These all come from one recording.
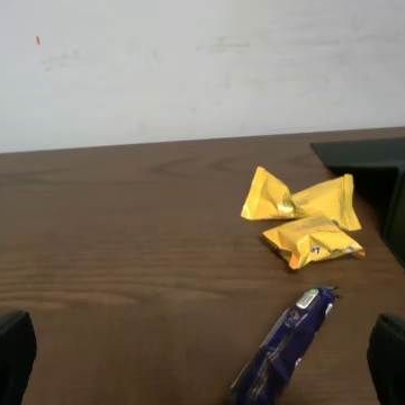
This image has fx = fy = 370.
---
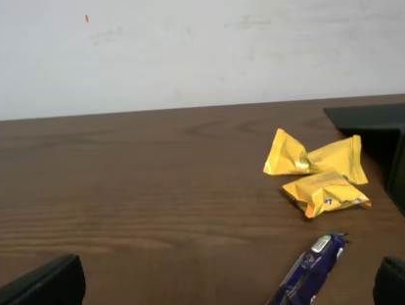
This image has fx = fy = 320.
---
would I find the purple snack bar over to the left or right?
right
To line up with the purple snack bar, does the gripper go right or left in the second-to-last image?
right
